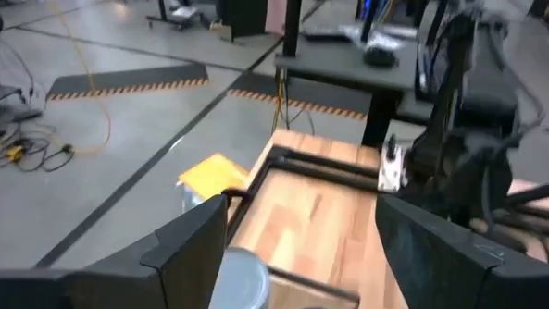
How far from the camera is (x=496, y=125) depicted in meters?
0.377

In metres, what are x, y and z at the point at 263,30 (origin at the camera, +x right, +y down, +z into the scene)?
(-0.152, -1.693, 4.065)

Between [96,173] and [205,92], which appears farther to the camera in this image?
[205,92]

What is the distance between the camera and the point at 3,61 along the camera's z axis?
3168mm

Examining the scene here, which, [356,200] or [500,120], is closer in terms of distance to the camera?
[500,120]

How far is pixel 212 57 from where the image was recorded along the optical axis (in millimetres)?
3507

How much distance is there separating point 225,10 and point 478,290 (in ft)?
14.005

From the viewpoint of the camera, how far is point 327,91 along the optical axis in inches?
111.98

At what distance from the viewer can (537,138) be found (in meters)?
2.420

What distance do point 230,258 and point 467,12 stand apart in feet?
1.859

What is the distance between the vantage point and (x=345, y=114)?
100.34 inches

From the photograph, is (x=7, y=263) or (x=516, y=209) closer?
(x=516, y=209)

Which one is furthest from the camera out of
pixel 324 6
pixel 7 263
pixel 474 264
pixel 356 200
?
pixel 324 6

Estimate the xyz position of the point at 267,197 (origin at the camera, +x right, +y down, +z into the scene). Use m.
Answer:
(-0.018, 0.105, 0.737)

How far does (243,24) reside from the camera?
3.908 metres

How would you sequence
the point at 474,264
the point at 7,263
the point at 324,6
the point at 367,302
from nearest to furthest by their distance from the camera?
the point at 474,264
the point at 367,302
the point at 7,263
the point at 324,6

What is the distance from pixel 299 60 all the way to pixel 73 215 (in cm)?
158.9

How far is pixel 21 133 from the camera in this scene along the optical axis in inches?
90.77

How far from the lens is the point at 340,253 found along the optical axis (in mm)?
622

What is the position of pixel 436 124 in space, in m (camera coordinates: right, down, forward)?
(0.336, -0.063, 0.618)

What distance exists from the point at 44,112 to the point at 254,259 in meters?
2.975

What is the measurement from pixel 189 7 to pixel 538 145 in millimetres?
4503

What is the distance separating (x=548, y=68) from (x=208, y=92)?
3895 mm
